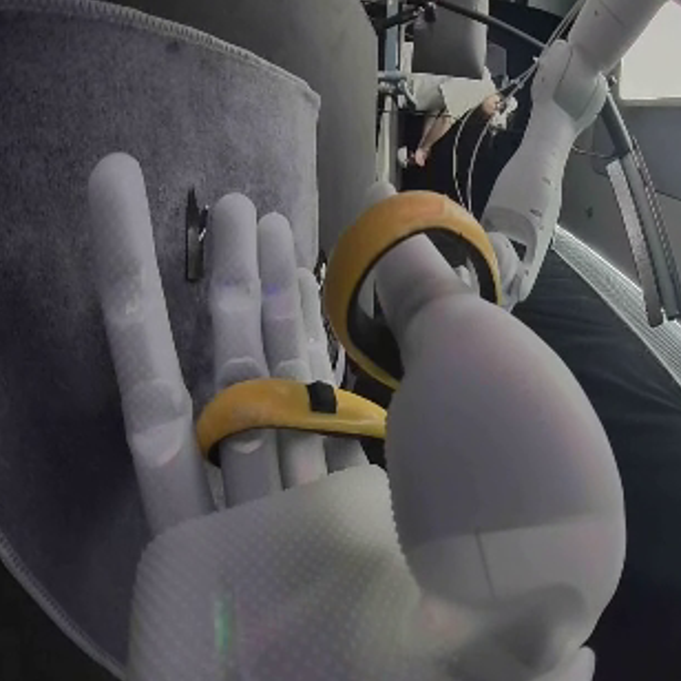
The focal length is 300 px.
Prompt: At what distance from the camera does the spot at pixel column 197, row 246 appear?
[A] 149 millimeters [B] 316 millimeters [C] 671 millimeters [D] 70 millimeters
Response: A

Prompt: Camera-to-spot at pixel column 197, row 180 range?
[A] 74 millimeters [B] 504 millimeters [C] 141 millimeters [D] 266 millimeters
Response: C

Prompt: Between the spot at pixel column 191, row 100 and the spot at pixel column 633, row 401, which is further from where the shot was taken?
[A] the spot at pixel column 633, row 401 [B] the spot at pixel column 191, row 100
Response: A

Prompt: Looking at this photo, what's the depth of the spot at pixel column 633, row 379?
[A] 790 millimeters [B] 1106 millimeters [C] 2170 millimeters [D] 1550 millimeters
Response: B

